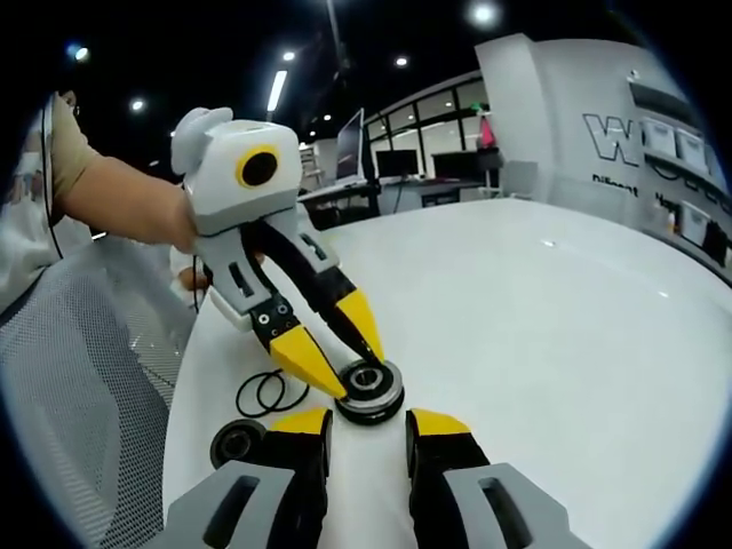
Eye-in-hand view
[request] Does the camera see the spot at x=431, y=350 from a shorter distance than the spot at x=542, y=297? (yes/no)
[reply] Yes
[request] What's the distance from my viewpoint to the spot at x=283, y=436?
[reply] Approx. 79 millimeters
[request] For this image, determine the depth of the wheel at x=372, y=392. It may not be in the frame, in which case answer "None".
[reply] Approx. 128 millimeters
